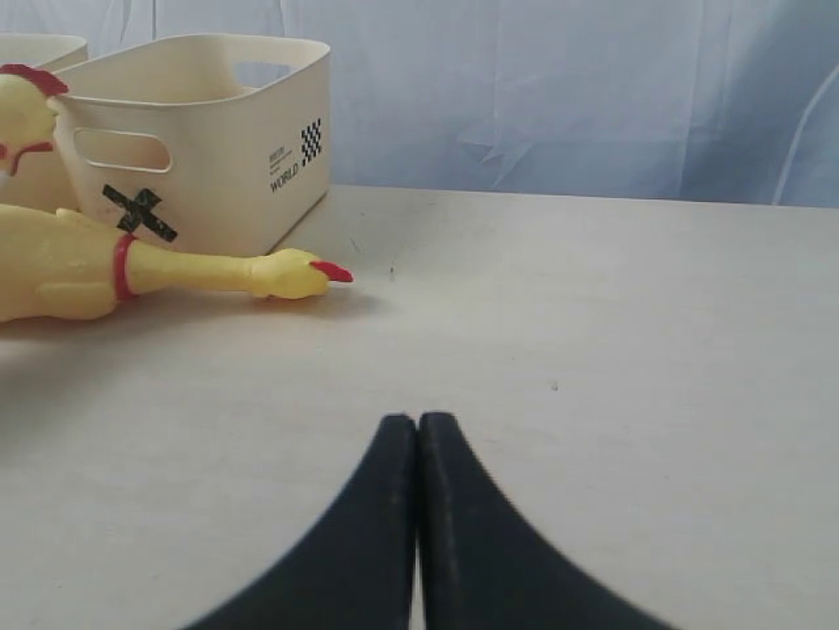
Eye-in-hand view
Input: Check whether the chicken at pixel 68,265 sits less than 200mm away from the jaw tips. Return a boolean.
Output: false
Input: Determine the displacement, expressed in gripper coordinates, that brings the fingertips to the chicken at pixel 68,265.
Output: left by 237mm, down by 71mm, forward by 329mm
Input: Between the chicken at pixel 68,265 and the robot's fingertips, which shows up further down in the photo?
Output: the robot's fingertips
